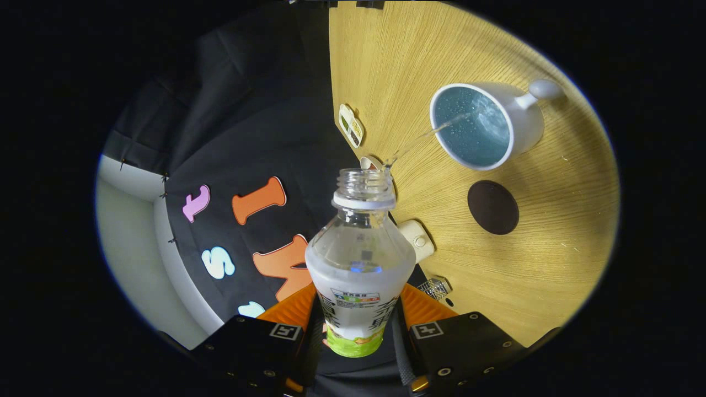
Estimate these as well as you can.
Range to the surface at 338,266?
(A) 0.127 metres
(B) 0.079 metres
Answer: B
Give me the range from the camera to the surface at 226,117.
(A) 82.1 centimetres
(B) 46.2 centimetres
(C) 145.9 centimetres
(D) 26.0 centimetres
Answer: A
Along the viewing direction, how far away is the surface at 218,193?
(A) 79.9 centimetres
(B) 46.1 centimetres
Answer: A
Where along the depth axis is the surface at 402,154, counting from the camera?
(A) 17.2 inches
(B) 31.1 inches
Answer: A
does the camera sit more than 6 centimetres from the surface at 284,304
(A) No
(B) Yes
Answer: B
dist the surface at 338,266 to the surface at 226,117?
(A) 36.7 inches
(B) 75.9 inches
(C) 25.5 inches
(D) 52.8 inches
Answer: D
